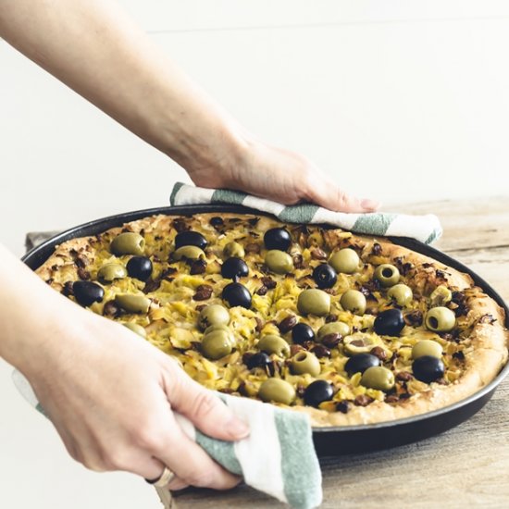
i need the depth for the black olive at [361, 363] 84.2 cm
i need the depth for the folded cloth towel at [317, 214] 100.5 cm
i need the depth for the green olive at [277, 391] 81.3 cm
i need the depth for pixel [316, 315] 91.0 cm
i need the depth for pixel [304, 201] 103.2 cm
